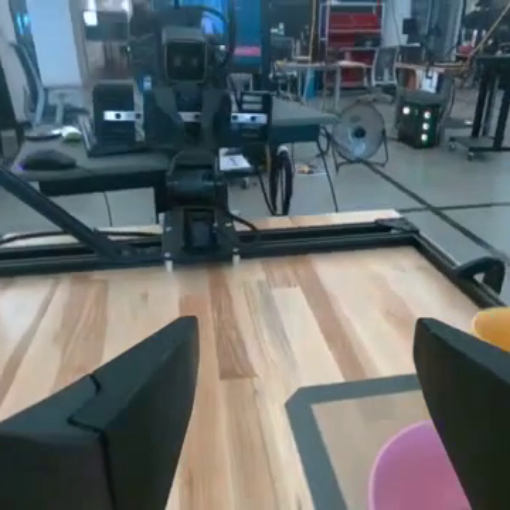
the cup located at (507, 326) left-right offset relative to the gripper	0.211 metres to the right
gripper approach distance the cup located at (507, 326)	0.276 metres
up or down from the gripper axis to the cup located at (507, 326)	down
